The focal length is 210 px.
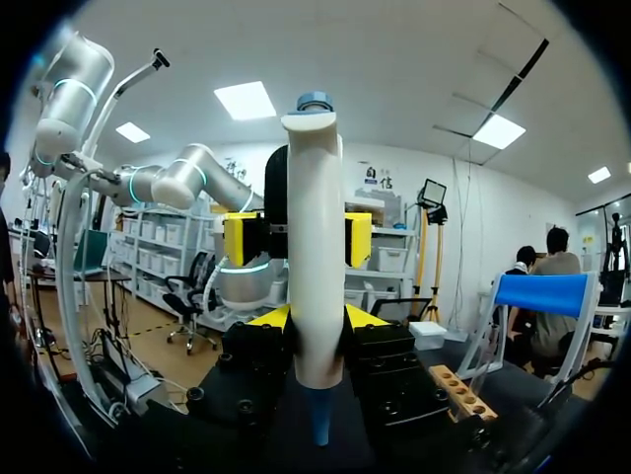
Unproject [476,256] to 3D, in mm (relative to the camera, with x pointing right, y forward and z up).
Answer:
(2171, 2273, -349)

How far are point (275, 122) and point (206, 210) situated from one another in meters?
1.404

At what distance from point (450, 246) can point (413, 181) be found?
99.1 centimetres

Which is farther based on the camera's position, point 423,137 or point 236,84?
point 423,137

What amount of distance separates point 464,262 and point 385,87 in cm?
233.0

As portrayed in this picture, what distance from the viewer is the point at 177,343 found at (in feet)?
4.851

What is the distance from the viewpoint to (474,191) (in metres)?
2.420

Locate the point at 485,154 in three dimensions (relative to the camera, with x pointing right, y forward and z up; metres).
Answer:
(2.411, 2.163, 1.112)

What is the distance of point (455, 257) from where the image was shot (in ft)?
7.550

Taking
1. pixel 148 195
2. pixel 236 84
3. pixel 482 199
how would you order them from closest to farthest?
pixel 148 195, pixel 236 84, pixel 482 199

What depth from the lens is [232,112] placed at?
2.093 metres

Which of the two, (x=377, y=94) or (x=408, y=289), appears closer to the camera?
(x=377, y=94)

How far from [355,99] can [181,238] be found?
259.0 cm

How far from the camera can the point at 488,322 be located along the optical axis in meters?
0.333

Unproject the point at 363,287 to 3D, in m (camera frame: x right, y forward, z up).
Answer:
(0.480, 2.213, -0.626)

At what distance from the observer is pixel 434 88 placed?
1398mm

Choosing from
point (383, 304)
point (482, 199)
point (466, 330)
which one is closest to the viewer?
point (383, 304)

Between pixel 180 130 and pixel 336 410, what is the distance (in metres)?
3.615

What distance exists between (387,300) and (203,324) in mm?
2086

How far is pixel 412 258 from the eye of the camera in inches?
81.66

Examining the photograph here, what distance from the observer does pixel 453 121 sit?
1.781 m

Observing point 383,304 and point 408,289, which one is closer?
point 383,304

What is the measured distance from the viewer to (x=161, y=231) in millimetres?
2232
